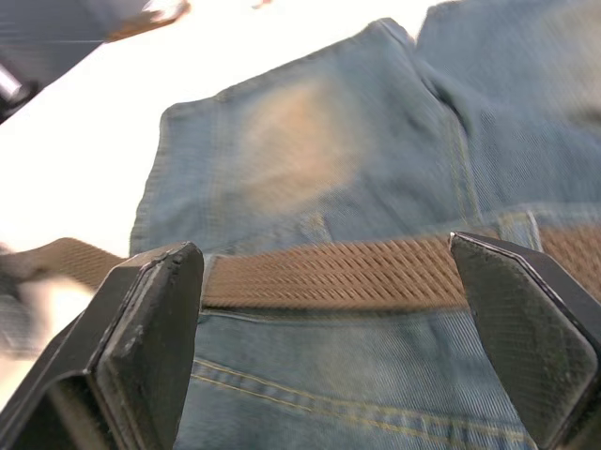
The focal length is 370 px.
How much deeper does the belt at pixel x=330, y=275 sit in the image than the spot at pixel x=568, y=423 in cm? Number only.
Answer: 12.5
what is distance of the spot at pixel x=567, y=157 to the camera
Answer in cm. Number only.
Answer: 17.9
Compute the depth of the spot at pixel x=281, y=154 in camera coordinates. Answer in cm. Number only.
Answer: 28.4
depth from camera for the spot at pixel x=263, y=157
Answer in cm. Number only.
Answer: 28.9
Depth-wise, the spot at pixel x=466, y=109 or the spot at pixel x=397, y=62: which comes first?
Answer: spot at pixel x=466, y=109
Estimate the camera's range to the spot at pixel x=156, y=177. Answer in cm. Number only.
Answer: 33.0
